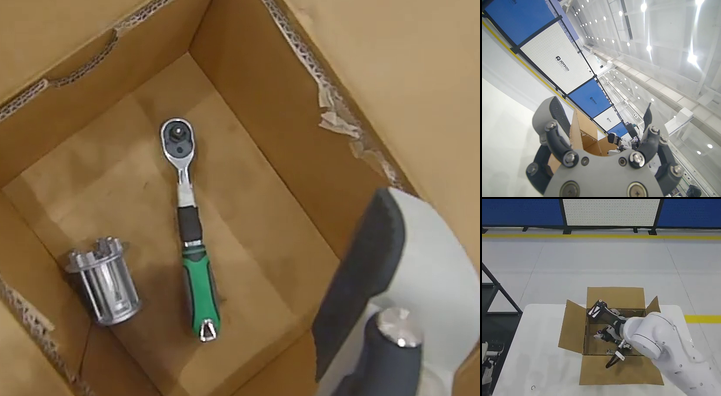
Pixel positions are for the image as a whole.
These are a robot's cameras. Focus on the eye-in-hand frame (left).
Judging from the image, how far is the surface at (306, 81) from the surface at (54, 128)?
Approximately 191mm.
For this image, determine the depth of the metal socket at (108, 289).
336mm from the camera.
Now find how far the metal socket at (108, 289) is from the ratchet at (189, 227).
It's about 89mm.
Compute the depth of the surface at (219, 389) in camera coordinates.
Roughly 406mm from the viewpoint.
quick q: the surface at (475, 210) farther from cam than the ratchet at (189, 227)? Reply YES or NO.
NO
